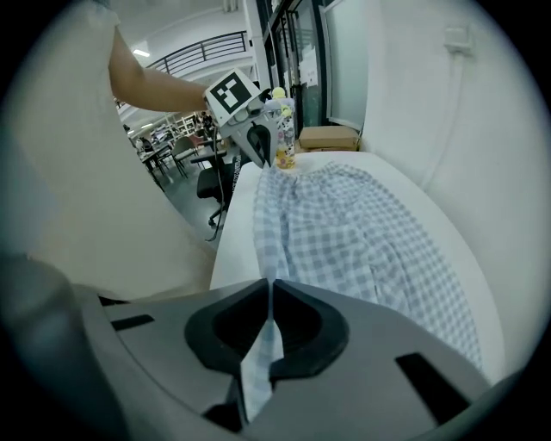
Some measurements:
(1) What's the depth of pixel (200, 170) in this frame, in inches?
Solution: 105.1 in.
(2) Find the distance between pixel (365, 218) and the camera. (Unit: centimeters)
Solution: 22.9 cm.
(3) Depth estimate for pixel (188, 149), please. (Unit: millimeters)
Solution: 2148 mm.
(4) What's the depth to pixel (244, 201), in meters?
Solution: 0.331 m.
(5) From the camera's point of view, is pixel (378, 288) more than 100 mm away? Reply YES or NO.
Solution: YES.
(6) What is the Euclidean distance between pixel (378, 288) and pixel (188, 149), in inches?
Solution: 121.6 in.
